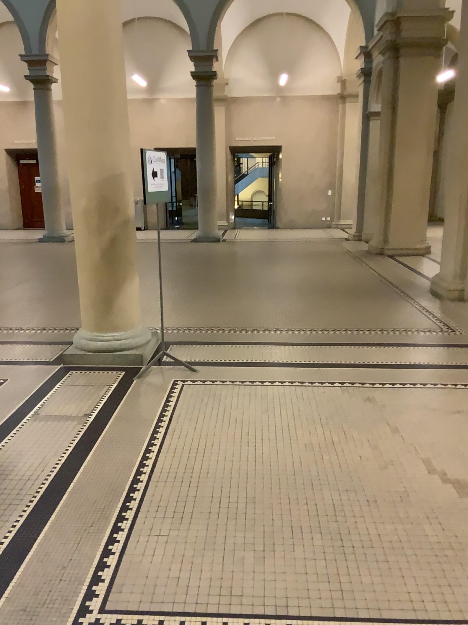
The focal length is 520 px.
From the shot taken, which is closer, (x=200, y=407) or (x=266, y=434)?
(x=266, y=434)

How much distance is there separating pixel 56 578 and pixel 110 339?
2.70 meters

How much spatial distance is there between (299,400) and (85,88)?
2.96 m

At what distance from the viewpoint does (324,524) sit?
242 cm

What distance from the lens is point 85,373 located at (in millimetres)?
4316

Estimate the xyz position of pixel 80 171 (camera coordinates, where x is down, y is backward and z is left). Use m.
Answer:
(-1.11, -4.26, 1.26)

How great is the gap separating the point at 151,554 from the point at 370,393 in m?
2.20

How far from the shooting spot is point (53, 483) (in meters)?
2.77

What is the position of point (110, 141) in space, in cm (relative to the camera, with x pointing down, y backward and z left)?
(-136, -430, 103)

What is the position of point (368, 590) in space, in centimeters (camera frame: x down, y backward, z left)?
(112, -204, -53)

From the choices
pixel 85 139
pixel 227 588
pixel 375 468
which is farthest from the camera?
pixel 85 139

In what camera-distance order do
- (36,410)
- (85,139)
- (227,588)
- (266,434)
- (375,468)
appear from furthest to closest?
(85,139) > (36,410) > (266,434) > (375,468) > (227,588)

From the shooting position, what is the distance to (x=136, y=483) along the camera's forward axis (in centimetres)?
278

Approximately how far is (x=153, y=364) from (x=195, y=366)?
1.19 ft

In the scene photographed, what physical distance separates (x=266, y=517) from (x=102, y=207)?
2.92m

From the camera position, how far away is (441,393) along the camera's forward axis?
388cm

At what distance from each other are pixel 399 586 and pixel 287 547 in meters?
0.48

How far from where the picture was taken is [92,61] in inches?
161

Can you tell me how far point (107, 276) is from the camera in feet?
14.9

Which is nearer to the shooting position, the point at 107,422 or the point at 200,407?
the point at 107,422

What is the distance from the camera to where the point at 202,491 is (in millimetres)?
2705

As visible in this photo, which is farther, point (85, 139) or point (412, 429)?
point (85, 139)

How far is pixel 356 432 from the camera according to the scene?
3.30 meters
